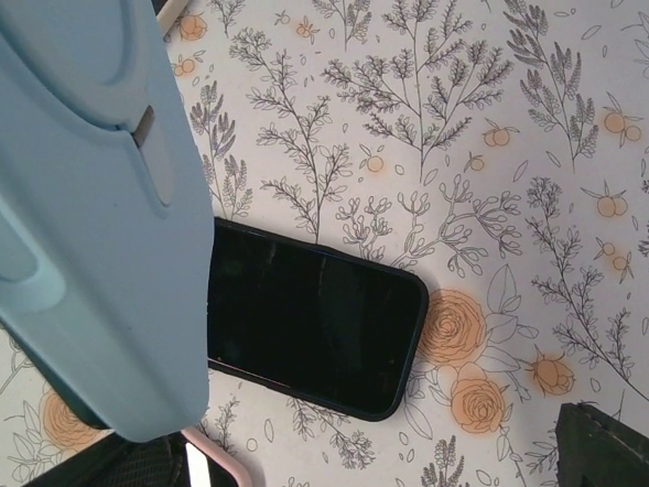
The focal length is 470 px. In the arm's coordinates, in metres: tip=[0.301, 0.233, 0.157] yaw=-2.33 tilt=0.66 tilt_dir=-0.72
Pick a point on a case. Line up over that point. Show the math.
Case: pixel (56, 222)
Going straight down, the gripper lands at: (382, 398)
Gap right in the image ~ -0.035 m
Gap up in the image ~ 0.031 m
Image right, in the arm's axes = (cos(yaw), sin(yaw)) = (cos(-2.33), sin(-2.33)) = (-0.688, -0.725)
Image up, in the arm's axes = (-sin(yaw), cos(yaw)) = (0.725, -0.688)
Move = gap right * image right + gap up * image up = -0.035 * (-0.688, -0.725) + 0.031 * (0.725, -0.688) = (0.047, 0.004) m
New position = tip + move = (0.301, 0.233) + (0.047, 0.004) = (0.348, 0.237) m
Distance to move = sqrt(0.047**2 + 0.004**2) = 0.047 m
Lined up already (within 0.02 m)? 0.047 >= 0.02, so no
